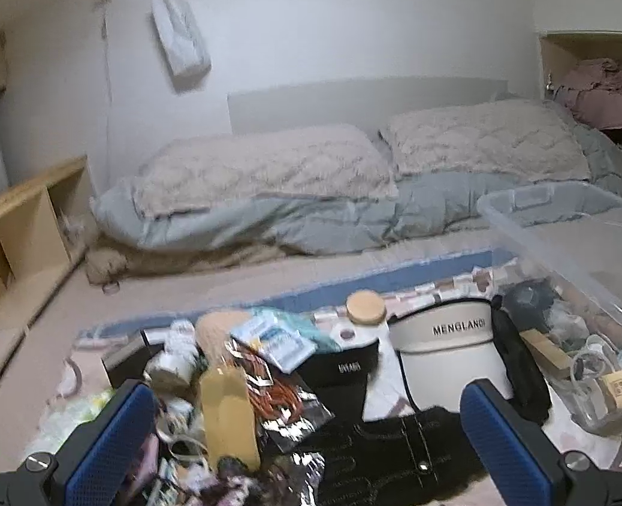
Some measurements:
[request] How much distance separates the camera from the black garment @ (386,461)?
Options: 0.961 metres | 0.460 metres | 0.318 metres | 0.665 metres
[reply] 0.318 metres
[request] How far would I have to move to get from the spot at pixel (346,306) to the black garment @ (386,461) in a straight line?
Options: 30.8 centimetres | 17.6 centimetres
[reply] 30.8 centimetres
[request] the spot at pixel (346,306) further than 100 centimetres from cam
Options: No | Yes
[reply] No
